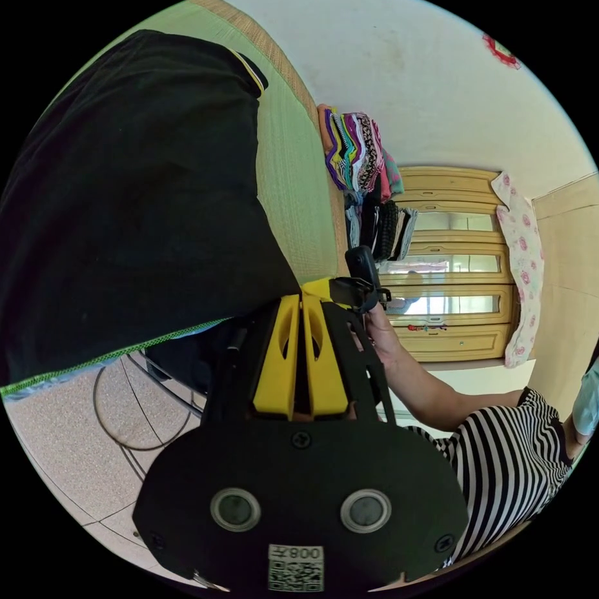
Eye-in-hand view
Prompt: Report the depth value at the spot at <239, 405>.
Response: About 6.0 centimetres

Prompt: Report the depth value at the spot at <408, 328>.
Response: About 149.5 centimetres

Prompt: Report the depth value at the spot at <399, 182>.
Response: About 99.7 centimetres

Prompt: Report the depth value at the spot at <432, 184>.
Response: About 115.1 centimetres

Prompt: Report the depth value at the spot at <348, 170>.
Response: About 76.1 centimetres

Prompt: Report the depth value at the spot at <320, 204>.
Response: About 60.0 centimetres

